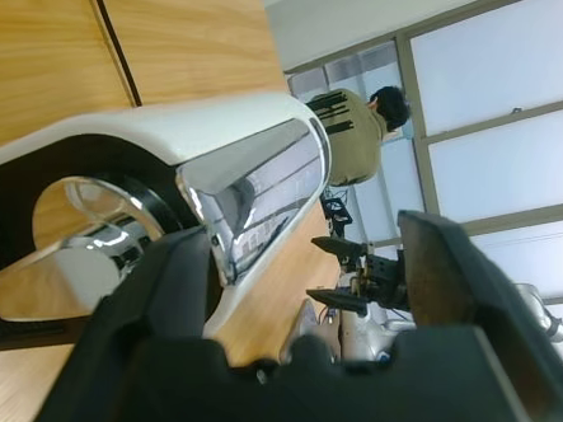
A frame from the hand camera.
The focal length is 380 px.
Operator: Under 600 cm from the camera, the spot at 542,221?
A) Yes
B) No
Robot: A
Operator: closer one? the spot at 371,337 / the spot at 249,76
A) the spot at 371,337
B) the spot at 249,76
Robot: A
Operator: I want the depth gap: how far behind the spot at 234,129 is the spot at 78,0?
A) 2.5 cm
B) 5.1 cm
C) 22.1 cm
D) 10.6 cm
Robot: C
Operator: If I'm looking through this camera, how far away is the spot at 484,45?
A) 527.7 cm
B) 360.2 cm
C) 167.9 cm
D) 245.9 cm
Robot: D
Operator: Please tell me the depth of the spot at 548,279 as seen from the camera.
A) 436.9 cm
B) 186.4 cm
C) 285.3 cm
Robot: C
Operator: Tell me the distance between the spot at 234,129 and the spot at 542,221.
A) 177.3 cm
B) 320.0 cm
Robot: B
